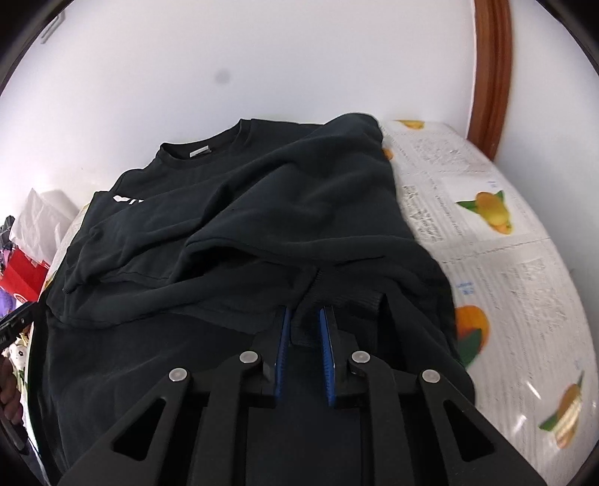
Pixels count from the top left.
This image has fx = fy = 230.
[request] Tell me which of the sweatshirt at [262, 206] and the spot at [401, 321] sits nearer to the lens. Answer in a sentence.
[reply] When the sweatshirt at [262, 206] and the spot at [401, 321] are compared by distance to the camera, the closer is the spot at [401, 321].
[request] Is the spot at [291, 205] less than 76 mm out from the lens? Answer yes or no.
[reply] no
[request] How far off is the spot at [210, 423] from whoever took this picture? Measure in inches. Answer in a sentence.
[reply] From the viewpoint of this photo, the spot at [210, 423] is 1.7 in away.
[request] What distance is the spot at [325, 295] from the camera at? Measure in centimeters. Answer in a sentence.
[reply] The estimated depth of the spot at [325, 295] from the camera is 12.1 cm.
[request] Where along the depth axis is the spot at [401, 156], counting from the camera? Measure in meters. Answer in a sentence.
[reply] The camera is separated from the spot at [401, 156] by 0.260 m.
